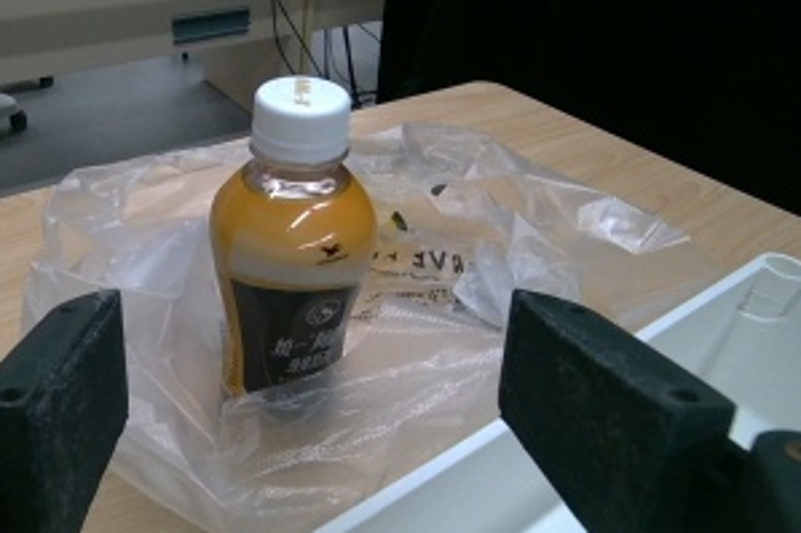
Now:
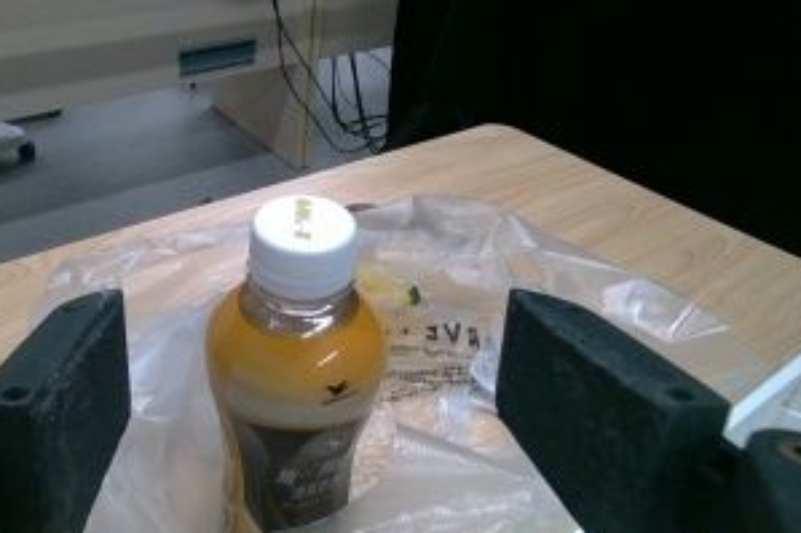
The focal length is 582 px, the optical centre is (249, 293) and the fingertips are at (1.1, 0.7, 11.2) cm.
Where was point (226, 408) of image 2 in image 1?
[228, 277]
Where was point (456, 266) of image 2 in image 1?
[443, 198]
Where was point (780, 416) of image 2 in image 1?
[736, 319]
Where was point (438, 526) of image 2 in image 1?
[419, 376]
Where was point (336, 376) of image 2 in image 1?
[330, 238]
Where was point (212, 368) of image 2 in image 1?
[216, 241]
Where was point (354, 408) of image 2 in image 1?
[346, 274]
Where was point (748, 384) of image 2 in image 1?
[702, 285]
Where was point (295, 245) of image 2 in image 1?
[296, 109]
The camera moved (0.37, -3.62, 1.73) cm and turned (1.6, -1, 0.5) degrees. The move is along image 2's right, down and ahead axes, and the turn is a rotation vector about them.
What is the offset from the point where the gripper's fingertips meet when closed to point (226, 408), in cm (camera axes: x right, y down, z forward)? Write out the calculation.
Same point in image 1: (228, 277)
Lens distortion: small
Corrected for the turn = (228, 277) rotated by (-1.6, 1, -0.5) degrees = (238, 293)
Disparity in y = 293 − 408 = -115 px
Pixels from centre = 293 − 293 = 0 px
Depth = (focal length × move down − pixels from centre × move ahead) ÷ disparity = (582 × (-3.62) − 0 × 1.73) ÷ (-115) = (-2106.84 − 0) ÷ (-115) = -2106.84 ÷ (-115) = 18.3 cm
Right of the camera = (x − centre x) × depth ÷ focal length = (226 − 249) × 18.3 ÷ 582 = -0.7 cm
Down from the camera = (y − centre y) × depth ÷ focal length = (408 − 293) × 18.3 ÷ 582 = 3.6 cm
Offset = (right, down, depth) − fingertips = (-0.7, 3.6, 18.3) − (1.1, 0.7, 11.2) = (-1.8, 2.9, 7.1) cm
Between the fingers? no
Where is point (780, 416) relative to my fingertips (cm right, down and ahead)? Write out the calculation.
Same point in image 1: (736, 319)
Lens distortion: small
Corrected for the turn = (736, 319) rotated by (-1.6, 1, -0.5) degrees = (755, 331)
Disparity in y = 331 − 416 = -85 px
Pixels from centre = 331 − 293 = 38 px
Depth = (focal length × move down − pixels from centre × move ahead) ÷ disparity = (582 × (-3.62) − 38 × 1.73) ÷ (-85) = (-2106.84 − 65.74) ÷ (-85) = -2172.58 ÷ (-85) = 25.6 cm
Right of the camera ≈ 23.6 cm
Down from the camera ≈ 5.5 cm
Offset = (right, down, depth) − fingertips = (23.6, 5.5, 25.6) − (1.1, 0.7, 11.2) = (22.5, 4.8, 14.4) cm
Between the fingers? no
